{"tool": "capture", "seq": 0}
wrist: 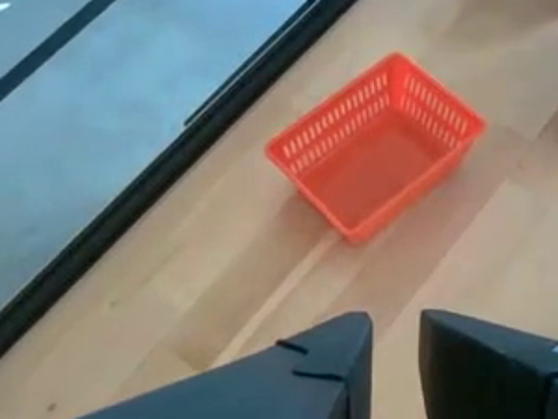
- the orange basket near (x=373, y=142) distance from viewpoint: 564 mm
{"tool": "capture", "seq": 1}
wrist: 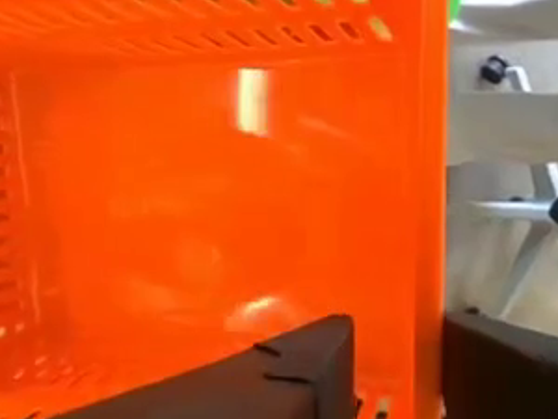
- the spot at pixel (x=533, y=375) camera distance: 69 mm
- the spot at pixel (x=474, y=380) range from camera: 75 mm
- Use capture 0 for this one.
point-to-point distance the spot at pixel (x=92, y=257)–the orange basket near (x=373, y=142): 274 mm
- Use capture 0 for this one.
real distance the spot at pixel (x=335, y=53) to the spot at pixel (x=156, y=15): 1459 mm
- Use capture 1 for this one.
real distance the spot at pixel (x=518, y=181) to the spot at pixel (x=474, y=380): 1504 mm
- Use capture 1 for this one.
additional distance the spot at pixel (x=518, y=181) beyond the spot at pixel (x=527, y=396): 1390 mm
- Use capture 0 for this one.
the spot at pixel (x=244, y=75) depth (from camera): 609 mm
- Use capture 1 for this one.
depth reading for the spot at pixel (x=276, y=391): 62 mm
